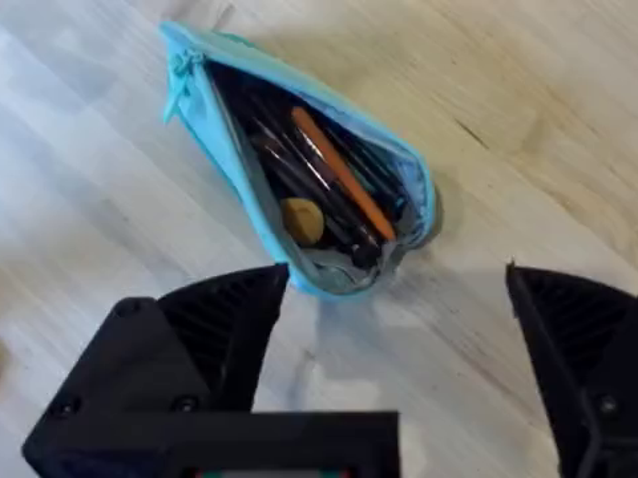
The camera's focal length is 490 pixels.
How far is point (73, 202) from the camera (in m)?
0.388
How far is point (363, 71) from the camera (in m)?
0.386
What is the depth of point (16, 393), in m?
0.378
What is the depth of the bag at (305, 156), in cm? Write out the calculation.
True size ≈ 20.9 cm
Opposite edges: (201, 30), (397, 267)
Size in the image = √((397 - 201)² + (267 - 30)²) = 308 px
Depth = focal length × true size / size in the image = 490 × 20.9 / 308 = 33.2 cm
